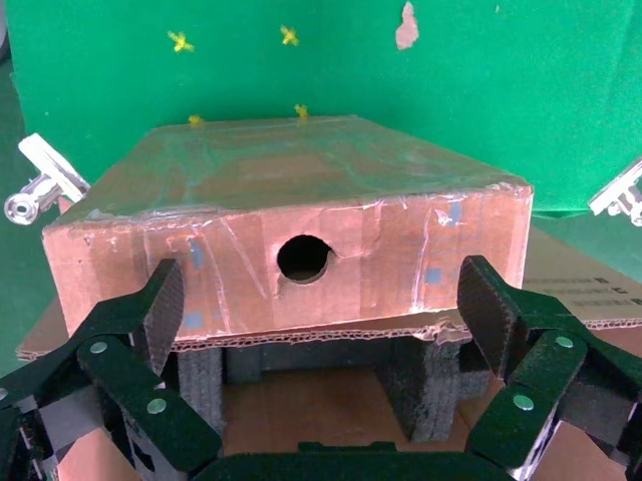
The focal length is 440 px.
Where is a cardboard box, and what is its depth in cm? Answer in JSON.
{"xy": [319, 217], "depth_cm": 14.7}
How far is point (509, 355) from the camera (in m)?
0.117
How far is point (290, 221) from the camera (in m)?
0.146
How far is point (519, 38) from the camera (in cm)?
34.5
